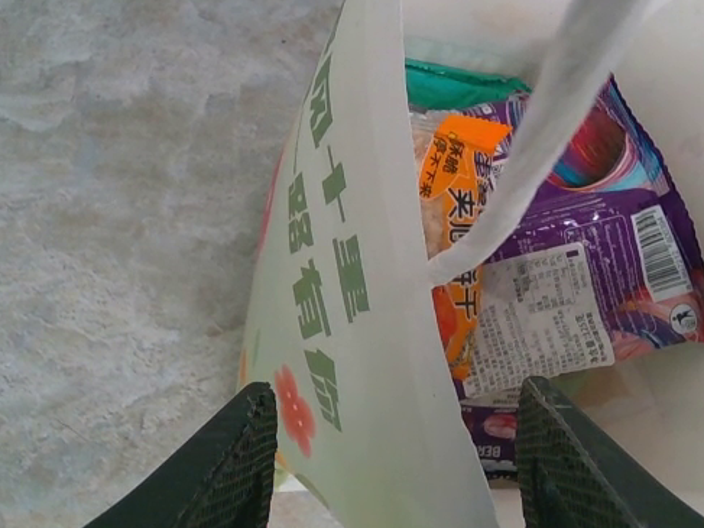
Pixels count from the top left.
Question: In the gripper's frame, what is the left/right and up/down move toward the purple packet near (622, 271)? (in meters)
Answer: 0.090 meters to the right; 0.050 meters down

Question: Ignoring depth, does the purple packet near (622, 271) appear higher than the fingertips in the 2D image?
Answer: yes

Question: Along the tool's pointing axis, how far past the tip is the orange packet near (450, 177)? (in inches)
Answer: 4.6 inches

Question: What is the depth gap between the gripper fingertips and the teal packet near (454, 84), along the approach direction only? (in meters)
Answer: 0.201 meters

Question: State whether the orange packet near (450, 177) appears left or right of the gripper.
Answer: right

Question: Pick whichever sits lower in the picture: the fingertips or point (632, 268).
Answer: the fingertips

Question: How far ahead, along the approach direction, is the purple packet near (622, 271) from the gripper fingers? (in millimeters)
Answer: 118 millimeters

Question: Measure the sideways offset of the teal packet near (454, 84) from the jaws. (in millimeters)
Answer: 29 millimeters to the right

